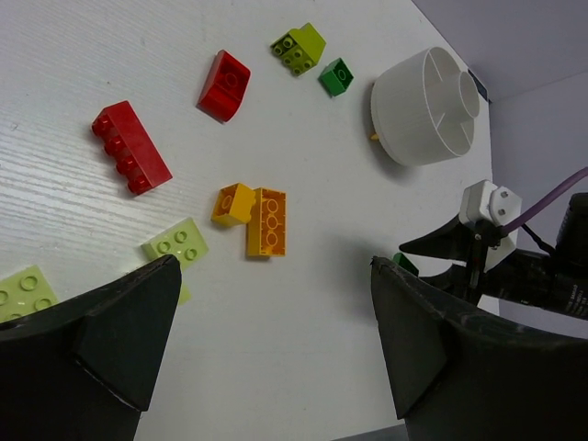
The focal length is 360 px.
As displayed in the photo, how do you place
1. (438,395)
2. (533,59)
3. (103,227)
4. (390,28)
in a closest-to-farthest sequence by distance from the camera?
1. (438,395)
2. (103,227)
3. (390,28)
4. (533,59)

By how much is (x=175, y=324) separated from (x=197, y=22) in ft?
0.916

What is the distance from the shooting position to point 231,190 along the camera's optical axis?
31.9cm

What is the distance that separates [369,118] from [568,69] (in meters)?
0.593

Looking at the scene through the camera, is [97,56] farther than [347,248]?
No

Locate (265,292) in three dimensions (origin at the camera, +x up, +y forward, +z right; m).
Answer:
(-0.068, 0.359, -0.021)

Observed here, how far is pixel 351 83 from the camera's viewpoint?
0.494 meters

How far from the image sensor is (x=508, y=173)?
2.780ft

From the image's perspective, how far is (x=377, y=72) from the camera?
1.775 feet

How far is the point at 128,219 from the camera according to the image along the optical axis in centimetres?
27.9

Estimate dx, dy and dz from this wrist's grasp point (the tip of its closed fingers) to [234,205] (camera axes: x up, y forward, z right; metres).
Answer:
(0.033, 0.159, -0.039)

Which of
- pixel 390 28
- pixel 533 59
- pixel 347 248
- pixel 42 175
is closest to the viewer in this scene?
pixel 42 175

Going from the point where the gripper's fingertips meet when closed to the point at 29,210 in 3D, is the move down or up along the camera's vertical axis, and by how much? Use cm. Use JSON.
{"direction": "up", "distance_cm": 2.5}

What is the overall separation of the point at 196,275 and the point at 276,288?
0.090 m

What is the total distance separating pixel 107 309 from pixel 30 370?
0.026 m

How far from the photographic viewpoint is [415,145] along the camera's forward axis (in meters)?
0.466

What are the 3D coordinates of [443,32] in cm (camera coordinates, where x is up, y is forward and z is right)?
(38.4, 71.6, 31.3)

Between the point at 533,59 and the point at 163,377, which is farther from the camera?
the point at 533,59

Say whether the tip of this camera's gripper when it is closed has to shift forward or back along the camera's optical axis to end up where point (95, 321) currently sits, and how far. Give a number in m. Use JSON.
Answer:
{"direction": "back", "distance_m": 0.065}

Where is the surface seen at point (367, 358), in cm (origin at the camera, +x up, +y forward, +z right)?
(-16.9, 45.1, 10.1)

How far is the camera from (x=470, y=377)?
6.7 centimetres

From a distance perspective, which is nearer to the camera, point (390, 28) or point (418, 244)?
point (418, 244)

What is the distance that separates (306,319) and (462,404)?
32.6 cm

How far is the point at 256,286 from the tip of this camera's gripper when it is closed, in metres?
0.209

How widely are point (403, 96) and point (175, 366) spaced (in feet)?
1.289

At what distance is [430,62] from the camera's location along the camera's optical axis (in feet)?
1.495

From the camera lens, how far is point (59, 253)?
247mm
